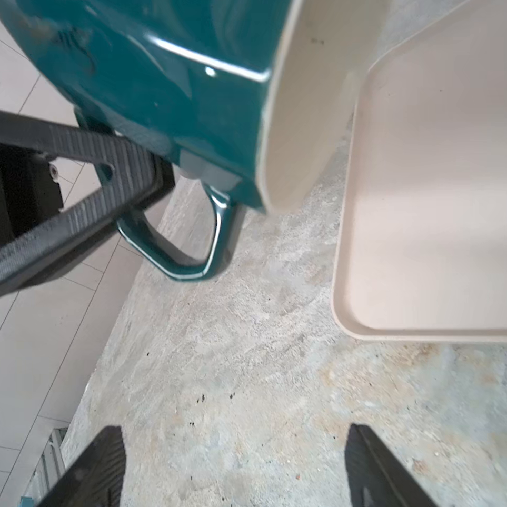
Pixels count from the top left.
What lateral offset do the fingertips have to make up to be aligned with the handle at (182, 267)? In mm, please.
Left: 17 millimeters
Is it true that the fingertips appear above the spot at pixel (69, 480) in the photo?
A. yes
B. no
A
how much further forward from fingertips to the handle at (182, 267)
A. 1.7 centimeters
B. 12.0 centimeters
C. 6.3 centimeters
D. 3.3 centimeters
D
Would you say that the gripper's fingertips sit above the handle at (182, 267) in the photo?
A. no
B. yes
A
